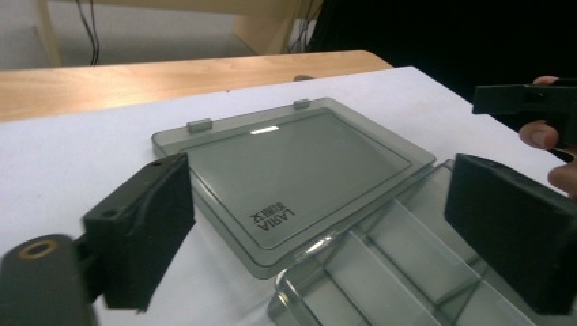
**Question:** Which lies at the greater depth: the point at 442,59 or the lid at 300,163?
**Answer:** the point at 442,59

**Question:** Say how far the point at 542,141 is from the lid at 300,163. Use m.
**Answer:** 0.19 meters

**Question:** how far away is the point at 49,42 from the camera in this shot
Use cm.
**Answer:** 120 centimeters

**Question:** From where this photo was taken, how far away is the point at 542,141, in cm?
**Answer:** 23 centimeters

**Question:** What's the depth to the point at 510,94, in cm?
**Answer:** 24 centimeters

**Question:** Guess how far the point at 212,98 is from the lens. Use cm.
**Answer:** 29 centimeters

